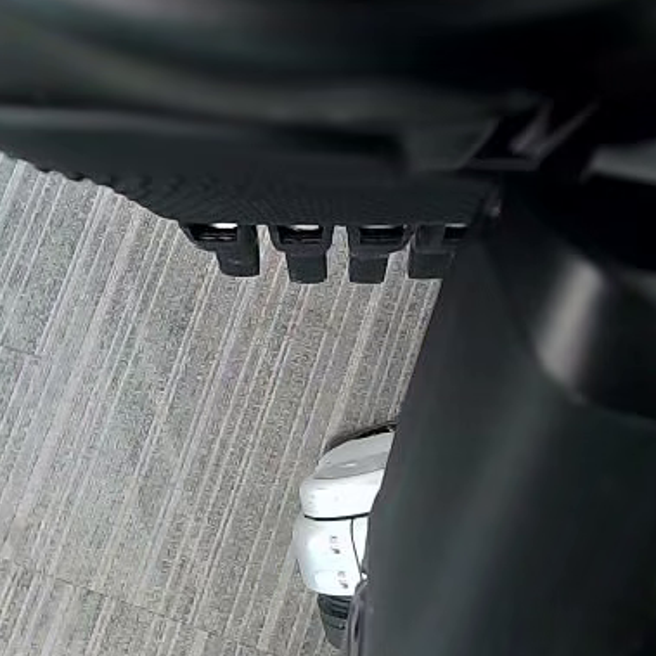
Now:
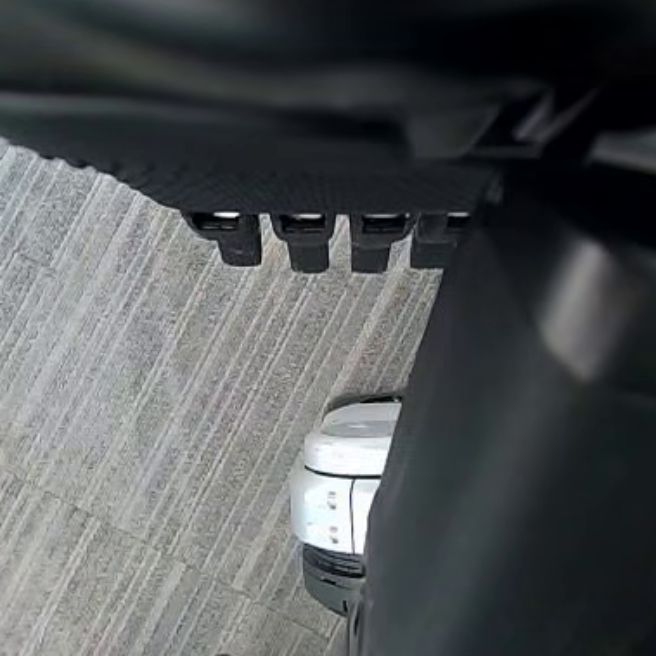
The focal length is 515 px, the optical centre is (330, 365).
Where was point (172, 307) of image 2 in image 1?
[159, 374]
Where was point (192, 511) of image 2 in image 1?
[207, 575]
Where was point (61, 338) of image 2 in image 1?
[54, 422]
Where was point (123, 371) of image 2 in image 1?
[119, 444]
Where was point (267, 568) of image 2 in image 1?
[290, 623]
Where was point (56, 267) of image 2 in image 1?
[41, 353]
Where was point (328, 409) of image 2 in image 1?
[326, 449]
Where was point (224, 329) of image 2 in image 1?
[212, 388]
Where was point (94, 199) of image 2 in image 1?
[70, 284]
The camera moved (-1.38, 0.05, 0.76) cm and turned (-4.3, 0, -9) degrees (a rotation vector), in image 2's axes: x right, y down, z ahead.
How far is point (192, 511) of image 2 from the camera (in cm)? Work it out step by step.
Same point in image 1: (207, 575)
Lens distortion: small
Corrected for the turn = (207, 575) rotated by (4.3, 0, 9) degrees = (183, 510)
Disparity in x = 183 − 192 = -9 px, too small to triangulate
Depth by eye ≈ 60.8 cm
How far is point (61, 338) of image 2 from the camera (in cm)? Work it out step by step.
Same point in image 1: (54, 422)
Lens distortion: small
Corrected for the turn = (54, 422) rotated by (4.3, 0, 9) degrees = (52, 340)
Disparity in x = 52 − 61 = -9 px, too small to triangulate
Depth by eye ≈ 61.3 cm
